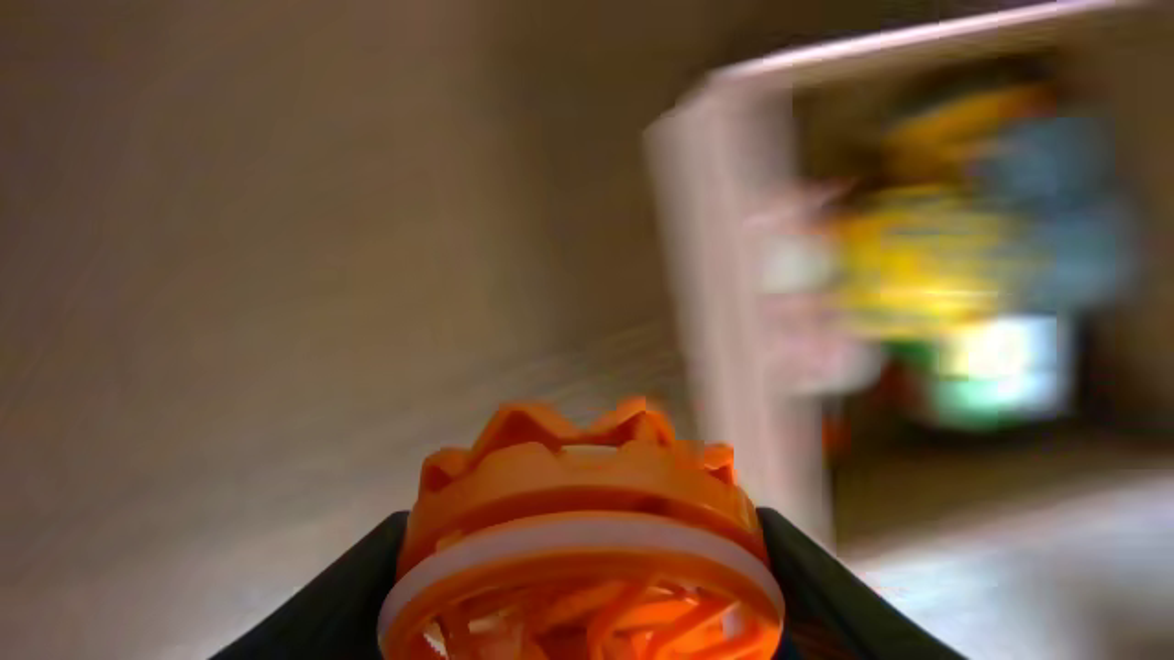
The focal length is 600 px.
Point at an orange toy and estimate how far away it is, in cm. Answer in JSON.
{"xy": [584, 550], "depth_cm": 6.4}
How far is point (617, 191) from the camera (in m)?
0.293
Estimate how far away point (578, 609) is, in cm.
6.9
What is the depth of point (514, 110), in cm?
28.1
